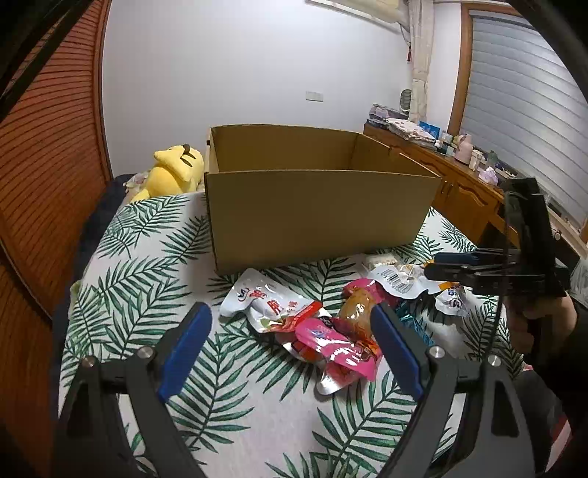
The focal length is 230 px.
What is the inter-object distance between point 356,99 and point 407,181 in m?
2.179

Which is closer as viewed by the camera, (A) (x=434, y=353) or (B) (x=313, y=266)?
(A) (x=434, y=353)

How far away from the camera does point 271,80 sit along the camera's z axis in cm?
156.5

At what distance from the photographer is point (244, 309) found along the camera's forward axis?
0.204 m

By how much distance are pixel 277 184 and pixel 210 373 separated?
0.175 meters

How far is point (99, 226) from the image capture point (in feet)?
1.906

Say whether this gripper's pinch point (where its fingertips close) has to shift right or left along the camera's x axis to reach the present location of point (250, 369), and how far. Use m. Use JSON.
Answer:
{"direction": "left", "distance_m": 0.035}

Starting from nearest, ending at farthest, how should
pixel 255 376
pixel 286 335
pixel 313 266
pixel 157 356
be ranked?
pixel 157 356, pixel 255 376, pixel 286 335, pixel 313 266

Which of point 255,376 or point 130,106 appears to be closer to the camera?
point 255,376

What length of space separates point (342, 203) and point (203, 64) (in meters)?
1.932

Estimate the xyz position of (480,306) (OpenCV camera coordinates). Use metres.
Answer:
(0.282, 0.094, 0.238)

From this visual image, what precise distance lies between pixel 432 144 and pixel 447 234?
5.220 feet

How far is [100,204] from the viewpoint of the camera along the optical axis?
66.6 centimetres

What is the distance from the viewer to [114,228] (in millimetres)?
291

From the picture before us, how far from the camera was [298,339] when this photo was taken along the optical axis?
0.181 meters

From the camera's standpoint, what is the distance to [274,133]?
0.383m

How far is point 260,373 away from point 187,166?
977mm

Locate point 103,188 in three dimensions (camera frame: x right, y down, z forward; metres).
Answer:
(-0.887, -0.263, 0.758)

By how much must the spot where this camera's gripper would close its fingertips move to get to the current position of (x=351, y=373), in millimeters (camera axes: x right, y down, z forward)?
(49, 72, 29)

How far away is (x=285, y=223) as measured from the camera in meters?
0.227

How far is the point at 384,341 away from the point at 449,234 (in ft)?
1.362

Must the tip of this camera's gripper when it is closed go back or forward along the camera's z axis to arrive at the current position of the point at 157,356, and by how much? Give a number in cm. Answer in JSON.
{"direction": "back", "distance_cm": 6.5}

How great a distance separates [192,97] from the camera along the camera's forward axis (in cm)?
145.3

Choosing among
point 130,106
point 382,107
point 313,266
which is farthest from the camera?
point 382,107

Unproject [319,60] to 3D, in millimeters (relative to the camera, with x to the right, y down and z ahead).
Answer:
(251, -1654, 1528)

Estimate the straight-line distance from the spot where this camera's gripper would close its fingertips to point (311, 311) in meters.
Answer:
0.081

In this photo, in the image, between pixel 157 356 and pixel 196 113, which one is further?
pixel 196 113
